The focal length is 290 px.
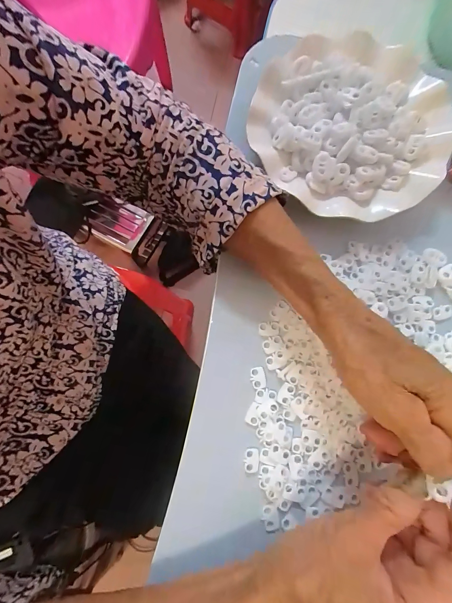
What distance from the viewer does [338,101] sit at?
10.75 inches

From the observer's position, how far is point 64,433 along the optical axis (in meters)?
0.315

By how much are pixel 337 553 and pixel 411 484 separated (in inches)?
2.31

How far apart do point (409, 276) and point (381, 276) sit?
27 mm

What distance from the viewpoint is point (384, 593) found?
144 millimetres

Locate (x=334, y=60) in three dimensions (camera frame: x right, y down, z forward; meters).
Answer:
(0.104, -0.229, 0.279)

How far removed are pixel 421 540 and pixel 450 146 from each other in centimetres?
31.7

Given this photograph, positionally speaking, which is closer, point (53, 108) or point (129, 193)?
point (53, 108)

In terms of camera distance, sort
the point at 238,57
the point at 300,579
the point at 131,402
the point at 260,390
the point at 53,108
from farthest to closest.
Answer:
the point at 238,57 > the point at 131,402 > the point at 260,390 > the point at 53,108 > the point at 300,579

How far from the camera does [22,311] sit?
0.781ft

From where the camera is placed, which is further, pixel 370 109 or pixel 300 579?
pixel 370 109

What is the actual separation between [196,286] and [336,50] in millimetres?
799

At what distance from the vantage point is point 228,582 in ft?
0.585

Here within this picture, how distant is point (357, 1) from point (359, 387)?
25.91 inches

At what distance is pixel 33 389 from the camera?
302 mm

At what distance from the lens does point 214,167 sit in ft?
0.744

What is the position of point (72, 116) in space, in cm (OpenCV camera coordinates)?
(-9.4, -11.4, 18.4)

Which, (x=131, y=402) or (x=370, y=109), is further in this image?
(x=131, y=402)

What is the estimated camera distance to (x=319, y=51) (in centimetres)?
27.7

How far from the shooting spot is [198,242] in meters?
0.255

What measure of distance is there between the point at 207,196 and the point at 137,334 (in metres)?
0.237

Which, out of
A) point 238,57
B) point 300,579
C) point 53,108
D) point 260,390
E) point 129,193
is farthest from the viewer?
point 238,57

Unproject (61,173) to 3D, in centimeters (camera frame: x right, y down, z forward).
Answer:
(-13.0, -10.1, 23.7)
